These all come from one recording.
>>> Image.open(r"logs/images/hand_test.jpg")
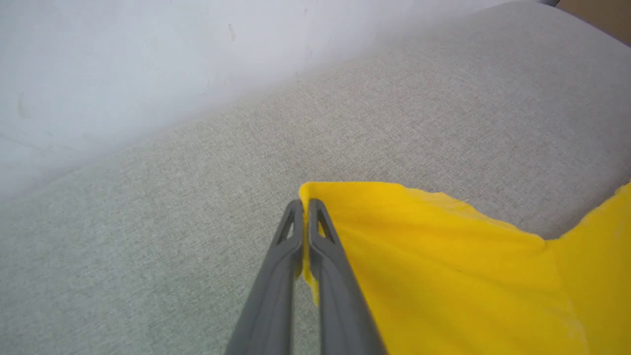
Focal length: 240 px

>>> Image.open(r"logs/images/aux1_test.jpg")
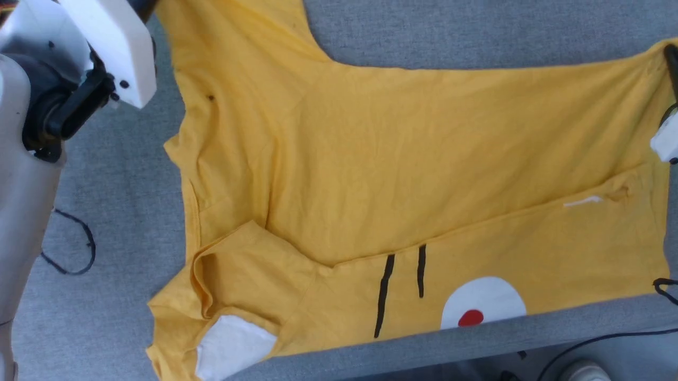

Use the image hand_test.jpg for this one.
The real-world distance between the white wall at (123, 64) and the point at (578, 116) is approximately 47.4 cm.
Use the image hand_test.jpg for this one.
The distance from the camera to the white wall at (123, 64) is 25.4 cm.
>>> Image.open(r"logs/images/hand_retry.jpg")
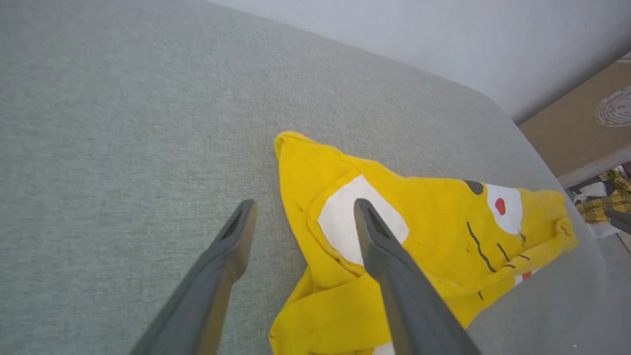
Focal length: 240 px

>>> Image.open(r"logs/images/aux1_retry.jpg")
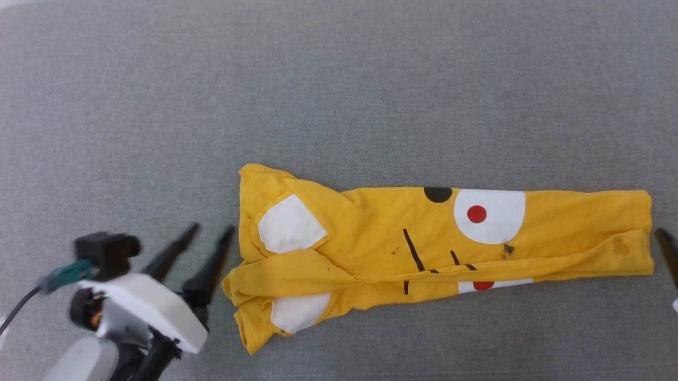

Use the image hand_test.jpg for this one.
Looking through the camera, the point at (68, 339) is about 12.6 cm away.
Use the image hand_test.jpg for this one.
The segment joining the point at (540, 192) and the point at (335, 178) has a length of 15.7 cm.
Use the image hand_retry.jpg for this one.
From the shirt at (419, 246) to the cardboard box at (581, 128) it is 105.7 cm.
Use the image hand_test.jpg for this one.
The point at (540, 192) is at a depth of 18.0 cm.
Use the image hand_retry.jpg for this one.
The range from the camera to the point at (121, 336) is 11.8 cm.
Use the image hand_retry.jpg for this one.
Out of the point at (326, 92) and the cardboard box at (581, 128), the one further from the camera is the cardboard box at (581, 128).
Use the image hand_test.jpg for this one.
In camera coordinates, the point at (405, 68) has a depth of 26.2 cm.
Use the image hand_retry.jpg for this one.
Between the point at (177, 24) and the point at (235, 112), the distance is 14.0 cm.
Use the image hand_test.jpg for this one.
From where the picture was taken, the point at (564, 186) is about 18.4 cm away.
